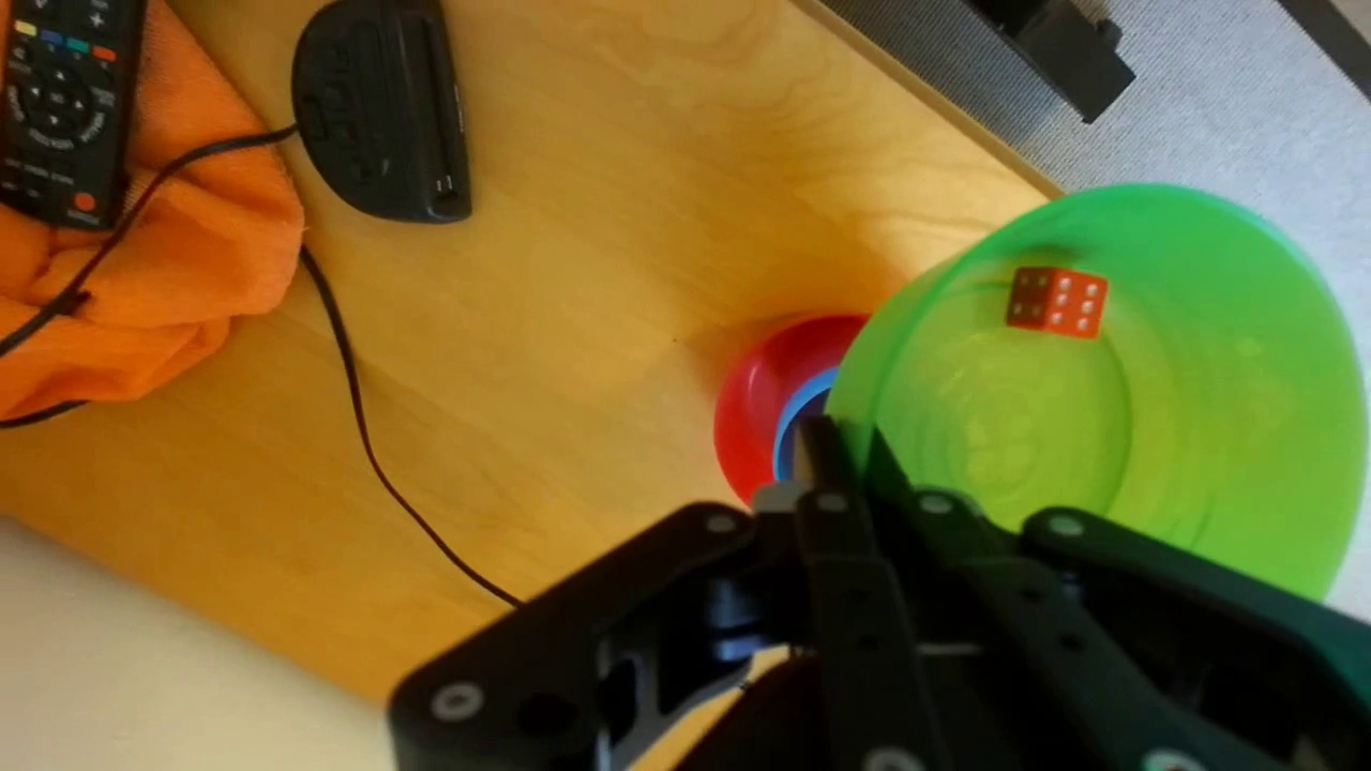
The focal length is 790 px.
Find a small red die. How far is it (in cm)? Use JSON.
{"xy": [1054, 296], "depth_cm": 19.5}
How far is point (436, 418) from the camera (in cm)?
43.8
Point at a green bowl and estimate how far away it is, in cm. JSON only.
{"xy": [1178, 424], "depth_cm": 20.2}
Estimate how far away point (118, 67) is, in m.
0.33
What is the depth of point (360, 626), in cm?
49.8
